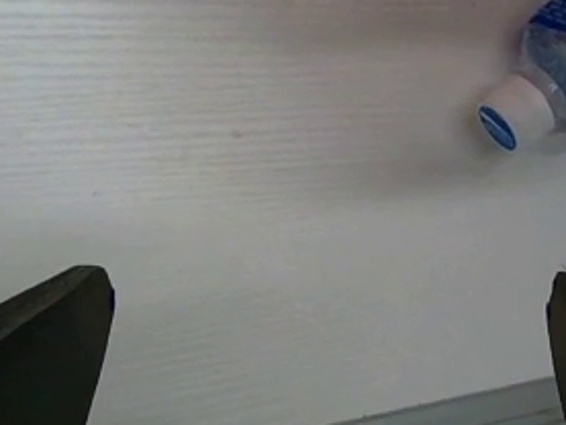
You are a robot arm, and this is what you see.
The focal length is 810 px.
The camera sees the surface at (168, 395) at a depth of 34.0 cm.
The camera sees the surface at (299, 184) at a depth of 35.4 cm.
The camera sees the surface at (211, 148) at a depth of 34.4 cm.
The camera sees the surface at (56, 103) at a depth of 32.8 cm.
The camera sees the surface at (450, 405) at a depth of 37.4 cm.
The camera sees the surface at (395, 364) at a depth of 36.6 cm.
